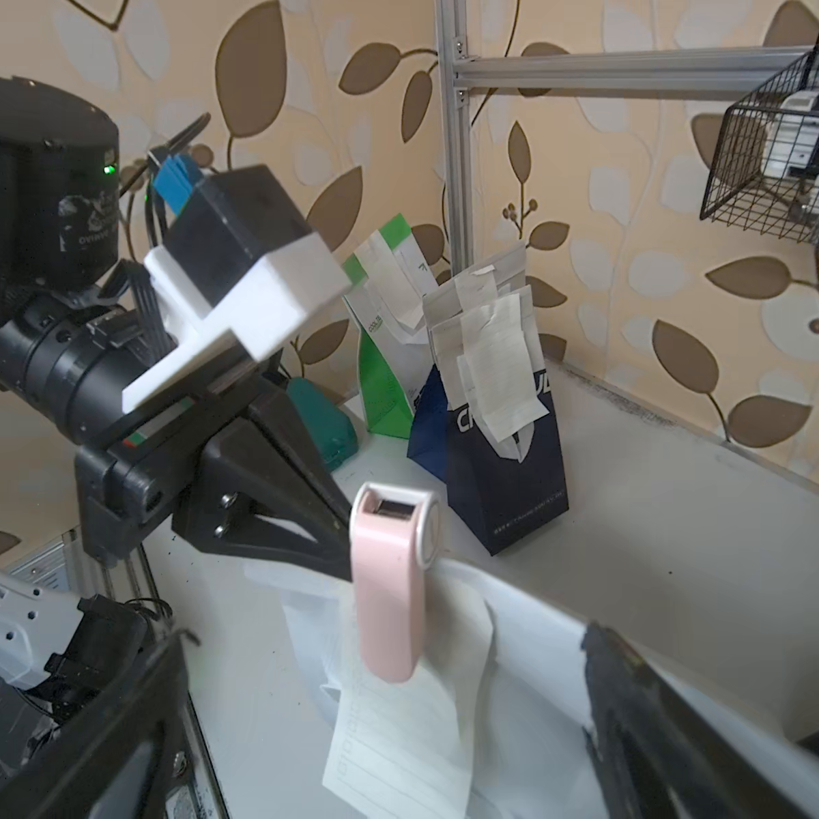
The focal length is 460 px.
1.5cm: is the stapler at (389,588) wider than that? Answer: yes
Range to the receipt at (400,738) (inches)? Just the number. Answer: 8.4
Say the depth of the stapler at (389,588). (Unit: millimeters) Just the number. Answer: 167
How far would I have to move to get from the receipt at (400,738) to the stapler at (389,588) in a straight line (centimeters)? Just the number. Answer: 9.4
